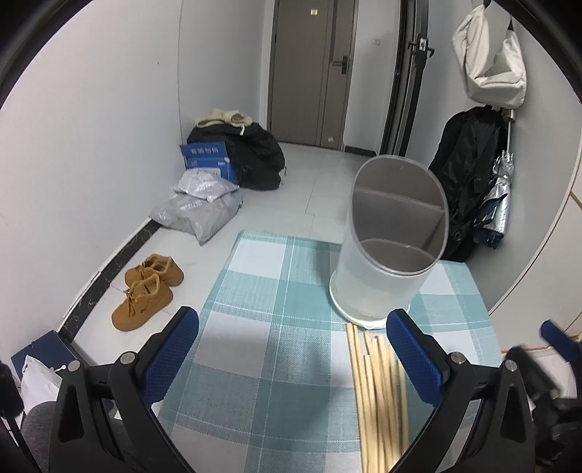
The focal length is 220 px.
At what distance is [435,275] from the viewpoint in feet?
1.074

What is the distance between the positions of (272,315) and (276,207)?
1.032 m

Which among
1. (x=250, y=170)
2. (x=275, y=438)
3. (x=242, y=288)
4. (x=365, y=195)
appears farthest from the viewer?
(x=250, y=170)

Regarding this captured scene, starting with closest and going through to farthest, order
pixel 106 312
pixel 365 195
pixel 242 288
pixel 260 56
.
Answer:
pixel 365 195 → pixel 242 288 → pixel 106 312 → pixel 260 56

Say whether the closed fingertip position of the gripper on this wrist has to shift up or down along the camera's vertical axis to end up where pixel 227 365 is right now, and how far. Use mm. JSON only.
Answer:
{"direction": "down", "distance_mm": 88}

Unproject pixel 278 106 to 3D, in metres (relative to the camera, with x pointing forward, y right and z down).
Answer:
(2.098, -0.128, -1.550)

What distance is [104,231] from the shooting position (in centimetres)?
68.7

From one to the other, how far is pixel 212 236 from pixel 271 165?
21.99 inches

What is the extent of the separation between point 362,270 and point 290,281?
122 millimetres

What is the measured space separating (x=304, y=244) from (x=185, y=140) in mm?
1141

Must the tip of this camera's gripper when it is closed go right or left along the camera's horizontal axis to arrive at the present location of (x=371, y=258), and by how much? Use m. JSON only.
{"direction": "right", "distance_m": 0.074}

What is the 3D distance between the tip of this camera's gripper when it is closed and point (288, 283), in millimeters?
173

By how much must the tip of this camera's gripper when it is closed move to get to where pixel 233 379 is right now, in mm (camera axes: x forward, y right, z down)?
(64, -58, 98)

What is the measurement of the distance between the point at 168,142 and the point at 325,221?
0.948m

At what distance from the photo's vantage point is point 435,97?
0.668 m

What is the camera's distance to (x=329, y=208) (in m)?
1.287

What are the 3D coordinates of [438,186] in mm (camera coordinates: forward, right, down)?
(205, 166, -70)

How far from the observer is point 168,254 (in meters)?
0.901

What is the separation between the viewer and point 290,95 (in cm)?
198.9

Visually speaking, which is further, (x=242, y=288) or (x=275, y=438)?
(x=242, y=288)

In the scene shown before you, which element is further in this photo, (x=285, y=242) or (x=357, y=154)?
(x=357, y=154)

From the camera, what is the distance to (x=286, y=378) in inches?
7.95

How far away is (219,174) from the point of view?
1181mm

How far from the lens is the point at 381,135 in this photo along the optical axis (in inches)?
80.06

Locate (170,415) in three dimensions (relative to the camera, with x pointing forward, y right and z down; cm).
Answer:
(15.0, -11.7, 16.3)

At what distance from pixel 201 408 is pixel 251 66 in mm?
2340
